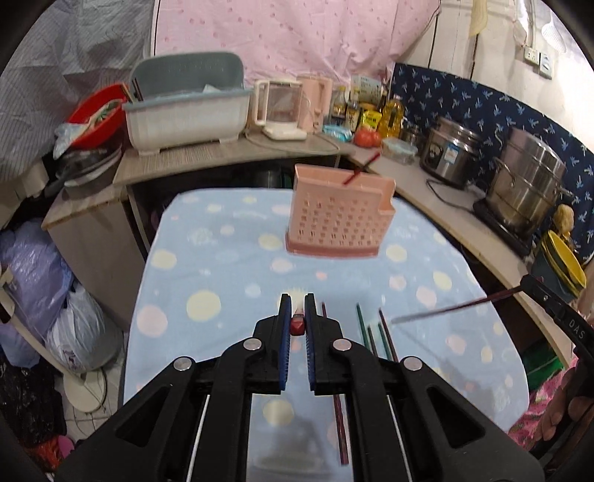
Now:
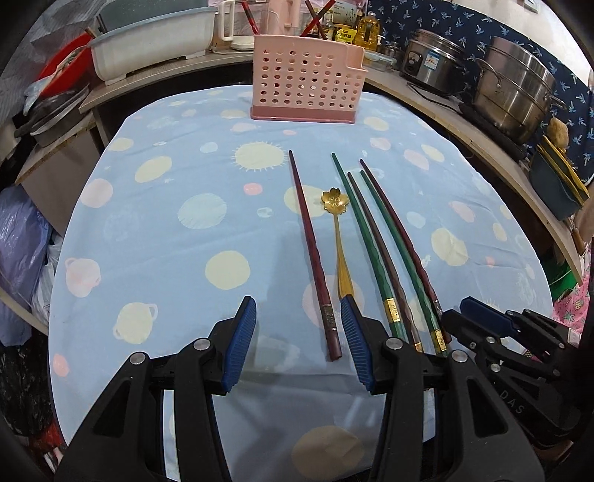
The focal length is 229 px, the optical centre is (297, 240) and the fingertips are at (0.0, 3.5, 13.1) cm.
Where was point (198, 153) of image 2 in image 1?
[244, 296]
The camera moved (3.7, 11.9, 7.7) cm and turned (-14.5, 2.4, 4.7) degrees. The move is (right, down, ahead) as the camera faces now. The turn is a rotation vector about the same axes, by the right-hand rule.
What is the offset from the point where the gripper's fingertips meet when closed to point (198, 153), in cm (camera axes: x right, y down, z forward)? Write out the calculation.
In image 1: (244, 296)
Lens distortion: too large to triangulate
Estimated depth ≈ 26.1 cm
Right of the camera ≈ -12.8 cm
Down from the camera ≈ -11.3 cm
From the fingertips = (right, down, depth) - fingertips = (-12.8, -11.3, 26.1) - (0.0, 3.5, 13.1) = (-12.8, -14.8, 13.0) cm
Between the fingers? no
